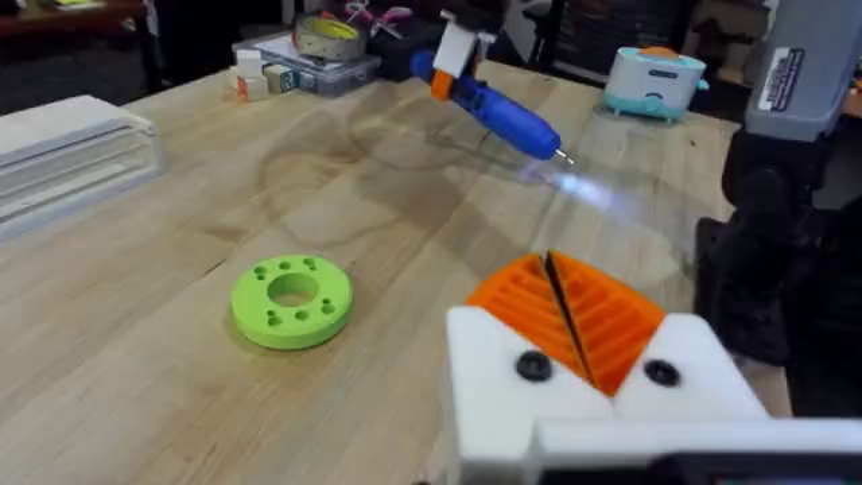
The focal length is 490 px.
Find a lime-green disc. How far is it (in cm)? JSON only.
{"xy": [291, 297], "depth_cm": 38.7}
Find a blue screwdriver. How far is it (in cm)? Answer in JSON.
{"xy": [504, 116], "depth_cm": 54.4}
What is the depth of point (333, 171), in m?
0.553
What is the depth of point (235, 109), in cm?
65.1
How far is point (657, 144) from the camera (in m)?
0.724
